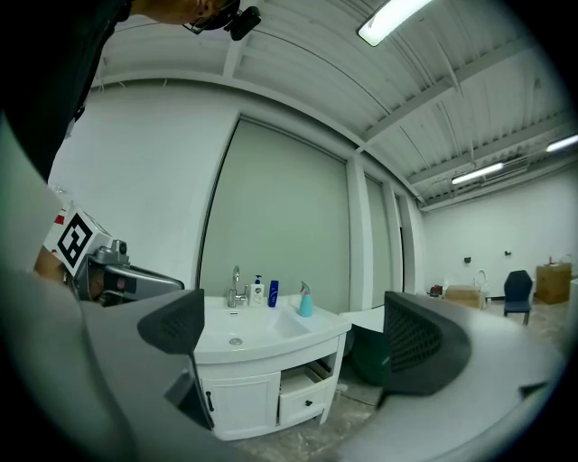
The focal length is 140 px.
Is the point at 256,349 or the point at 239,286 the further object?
the point at 239,286

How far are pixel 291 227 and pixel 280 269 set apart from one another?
382 millimetres

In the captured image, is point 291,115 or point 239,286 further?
point 291,115

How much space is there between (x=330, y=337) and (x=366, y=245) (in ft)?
4.00

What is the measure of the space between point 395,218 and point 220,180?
257.2 centimetres

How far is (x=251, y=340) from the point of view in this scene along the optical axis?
1.906ft

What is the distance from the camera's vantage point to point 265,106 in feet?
3.94

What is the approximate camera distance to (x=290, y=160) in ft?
4.64

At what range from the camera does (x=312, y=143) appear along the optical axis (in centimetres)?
161.8

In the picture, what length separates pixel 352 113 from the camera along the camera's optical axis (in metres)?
1.38

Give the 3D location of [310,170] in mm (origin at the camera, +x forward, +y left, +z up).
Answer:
(1518, -238, 676)

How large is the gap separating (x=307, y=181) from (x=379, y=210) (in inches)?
58.83

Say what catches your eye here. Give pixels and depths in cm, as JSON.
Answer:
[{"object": "spray bottle", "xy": [307, 300], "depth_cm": 73.5}]

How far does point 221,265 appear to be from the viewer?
914 millimetres

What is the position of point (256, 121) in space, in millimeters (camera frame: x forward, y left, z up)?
(1302, 384, 1213)

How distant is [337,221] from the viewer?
5.056 feet

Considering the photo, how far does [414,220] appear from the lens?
8.249ft

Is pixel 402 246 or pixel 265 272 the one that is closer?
pixel 265 272
